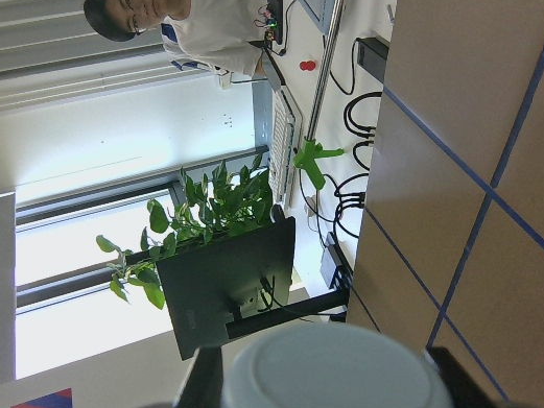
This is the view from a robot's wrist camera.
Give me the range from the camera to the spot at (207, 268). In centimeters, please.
107.8 cm
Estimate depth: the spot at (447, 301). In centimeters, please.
68.9 cm
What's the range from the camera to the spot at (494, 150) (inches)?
20.4 in
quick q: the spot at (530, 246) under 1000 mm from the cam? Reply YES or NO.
YES
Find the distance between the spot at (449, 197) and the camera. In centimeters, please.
61.7 cm
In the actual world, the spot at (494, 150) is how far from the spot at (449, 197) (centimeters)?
11.2 cm
